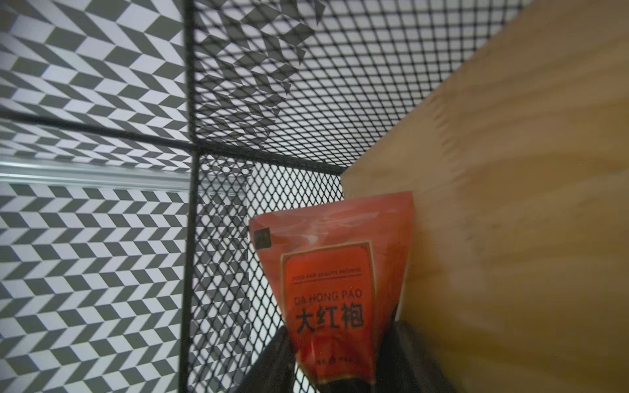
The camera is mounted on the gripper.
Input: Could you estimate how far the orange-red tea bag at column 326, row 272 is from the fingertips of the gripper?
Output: 2.8 centimeters
